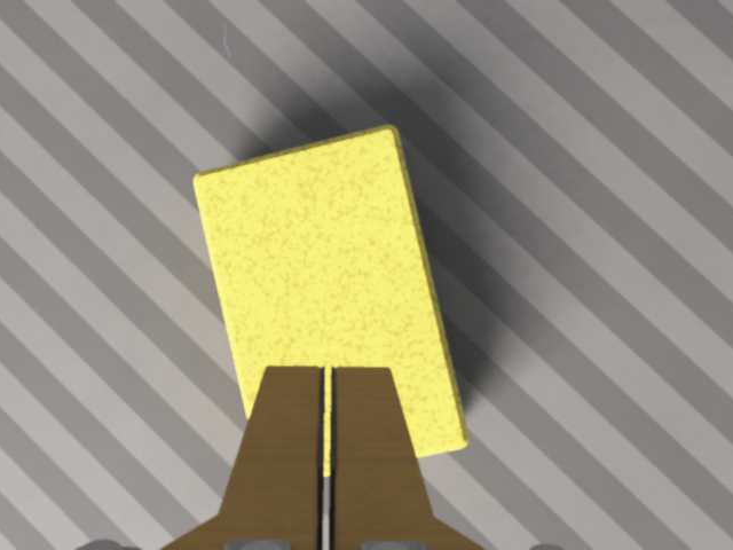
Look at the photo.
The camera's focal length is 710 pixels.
**How far does the camera sit from the sponge at 332,274 in mm? Roughly is fine. Use a full sentence.**
The sponge at 332,274 sits 218 millimetres from the camera.

**Tell me how far into the scene the surface at 447,508 sits, measured from the camera. (in mm) Roughly is fine. Use a full sentence.**
The surface at 447,508 sits 249 millimetres from the camera.

**distance camera the surface at 197,363
(in mm) Roughly is fine. Use a full sentence.**
From the viewpoint of this photo, the surface at 197,363 is 254 millimetres away.

**How far is the surface at 459,523 from where the picture was taken in mm? Roughly is fine. Use a full sentence.**
The distance between the lens and the surface at 459,523 is 249 millimetres.

**How far from the camera would you say the surface at 646,175 is in mm? Roughly is fine. Use a full sentence.**
The surface at 646,175 appears at a camera distance of 244 millimetres.

**How far back from the lens is the surface at 544,151 in mm? Roughly is fine. Use a full sentence.**
The camera's distance to the surface at 544,151 comes out to 246 millimetres.

